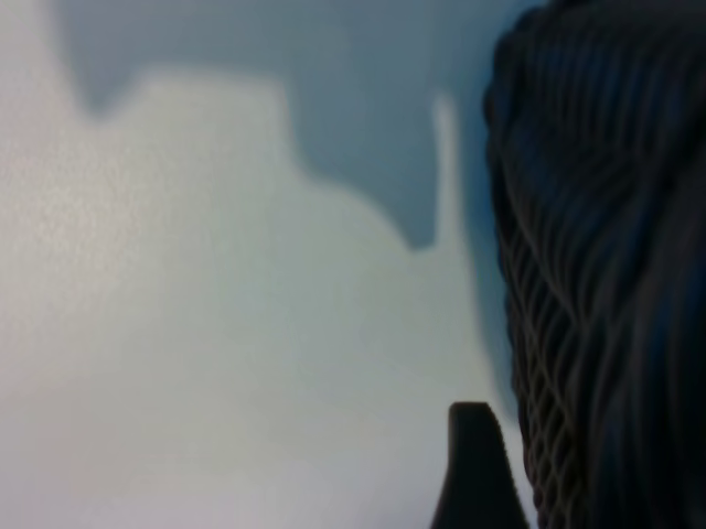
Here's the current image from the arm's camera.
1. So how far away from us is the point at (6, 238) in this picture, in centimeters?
13.5cm from the camera.
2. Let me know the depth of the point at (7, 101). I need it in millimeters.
That's 122mm.
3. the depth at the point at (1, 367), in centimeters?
Around 15.1cm.
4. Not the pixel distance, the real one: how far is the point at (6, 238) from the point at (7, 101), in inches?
Best guess: 1.3in.
